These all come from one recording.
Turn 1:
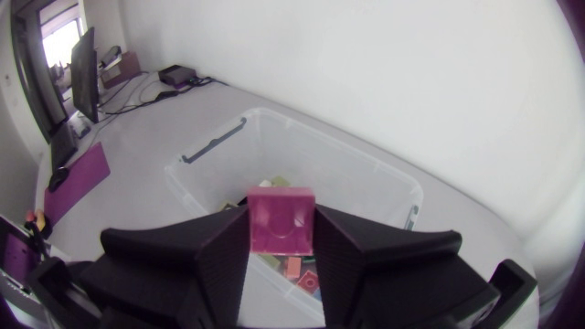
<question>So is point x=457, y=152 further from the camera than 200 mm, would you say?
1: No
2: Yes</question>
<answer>2</answer>
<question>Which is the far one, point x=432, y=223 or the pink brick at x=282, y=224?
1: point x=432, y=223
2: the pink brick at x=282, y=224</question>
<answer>1</answer>
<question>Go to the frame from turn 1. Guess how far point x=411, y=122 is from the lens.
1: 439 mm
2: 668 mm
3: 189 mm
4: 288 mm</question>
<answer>1</answer>
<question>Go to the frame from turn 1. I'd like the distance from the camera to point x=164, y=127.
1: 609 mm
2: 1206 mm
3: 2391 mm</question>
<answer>1</answer>
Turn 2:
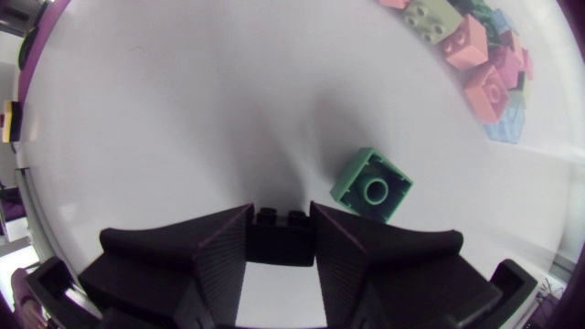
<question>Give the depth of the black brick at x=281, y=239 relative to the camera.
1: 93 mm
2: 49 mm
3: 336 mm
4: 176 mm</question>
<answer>1</answer>
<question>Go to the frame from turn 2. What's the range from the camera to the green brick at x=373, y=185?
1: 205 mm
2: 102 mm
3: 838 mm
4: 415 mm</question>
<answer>2</answer>
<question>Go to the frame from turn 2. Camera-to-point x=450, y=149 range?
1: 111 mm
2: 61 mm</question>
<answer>1</answer>
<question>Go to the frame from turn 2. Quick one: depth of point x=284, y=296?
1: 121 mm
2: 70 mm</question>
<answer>1</answer>
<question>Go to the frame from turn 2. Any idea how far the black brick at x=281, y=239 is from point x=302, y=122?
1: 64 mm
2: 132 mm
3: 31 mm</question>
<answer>1</answer>
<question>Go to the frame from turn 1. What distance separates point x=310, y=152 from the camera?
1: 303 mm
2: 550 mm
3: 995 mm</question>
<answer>1</answer>
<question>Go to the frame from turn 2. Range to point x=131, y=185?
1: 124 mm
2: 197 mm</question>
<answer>1</answer>
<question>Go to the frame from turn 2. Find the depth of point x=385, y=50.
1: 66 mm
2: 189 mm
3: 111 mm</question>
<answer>3</answer>
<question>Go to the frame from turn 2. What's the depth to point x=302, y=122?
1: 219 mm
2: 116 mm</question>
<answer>2</answer>
